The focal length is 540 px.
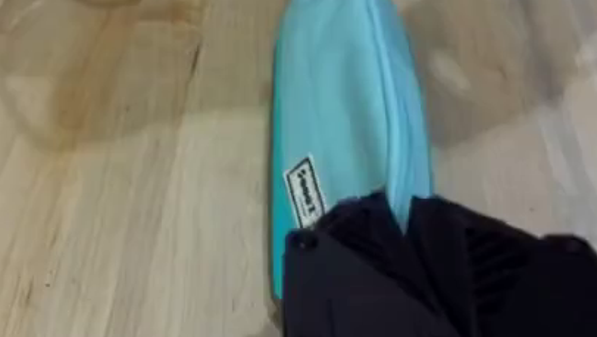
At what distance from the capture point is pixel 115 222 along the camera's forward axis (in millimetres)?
277

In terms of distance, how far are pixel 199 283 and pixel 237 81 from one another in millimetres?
137

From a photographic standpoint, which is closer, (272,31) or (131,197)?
(131,197)

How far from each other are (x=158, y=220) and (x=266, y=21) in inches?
6.71

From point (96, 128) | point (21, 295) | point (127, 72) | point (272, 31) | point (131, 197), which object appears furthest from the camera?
point (272, 31)

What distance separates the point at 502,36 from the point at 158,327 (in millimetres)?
312

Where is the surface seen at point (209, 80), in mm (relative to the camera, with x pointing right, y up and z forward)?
(-57, 57, 341)

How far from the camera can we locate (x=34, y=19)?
0.352 metres

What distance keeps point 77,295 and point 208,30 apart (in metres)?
0.197

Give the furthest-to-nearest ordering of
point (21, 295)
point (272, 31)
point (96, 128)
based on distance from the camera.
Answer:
point (272, 31)
point (96, 128)
point (21, 295)

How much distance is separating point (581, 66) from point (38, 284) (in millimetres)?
375

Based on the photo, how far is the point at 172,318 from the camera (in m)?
0.254

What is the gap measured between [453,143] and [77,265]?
227mm

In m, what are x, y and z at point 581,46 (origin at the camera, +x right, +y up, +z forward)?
(0.207, 0.089, 0.402)

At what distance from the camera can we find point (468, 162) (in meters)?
0.328

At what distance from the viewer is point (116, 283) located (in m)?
0.260

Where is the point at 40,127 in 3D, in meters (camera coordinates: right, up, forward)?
(-0.150, 0.024, 0.305)

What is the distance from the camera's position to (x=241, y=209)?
11.45 inches

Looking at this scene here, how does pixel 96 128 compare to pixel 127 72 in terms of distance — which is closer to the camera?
pixel 96 128

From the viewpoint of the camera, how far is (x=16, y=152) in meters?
0.294

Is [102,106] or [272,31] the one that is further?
[272,31]

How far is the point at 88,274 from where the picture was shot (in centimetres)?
26.1

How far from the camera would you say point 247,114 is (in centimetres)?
32.9
